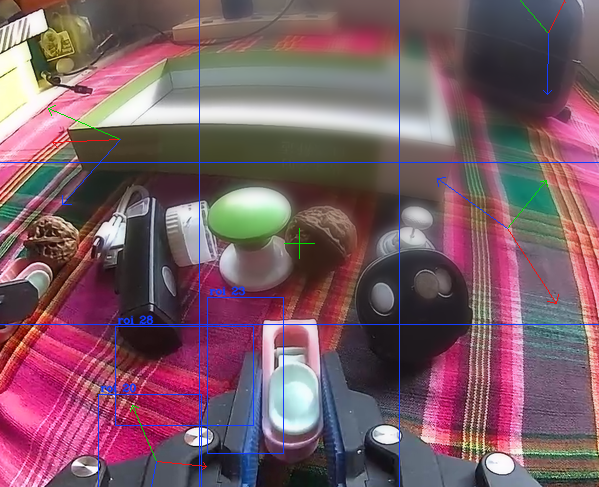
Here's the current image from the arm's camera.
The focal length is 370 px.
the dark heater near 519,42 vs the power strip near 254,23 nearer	The dark heater.
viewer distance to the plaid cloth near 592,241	17.1 centimetres.
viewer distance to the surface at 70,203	21.5 centimetres.
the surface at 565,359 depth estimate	12.3 centimetres.
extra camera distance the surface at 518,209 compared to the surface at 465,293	5.7 centimetres.
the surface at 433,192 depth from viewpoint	18.9 centimetres.
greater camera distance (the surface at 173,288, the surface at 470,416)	The surface at 173,288.
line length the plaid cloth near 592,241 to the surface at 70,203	33.1 centimetres.
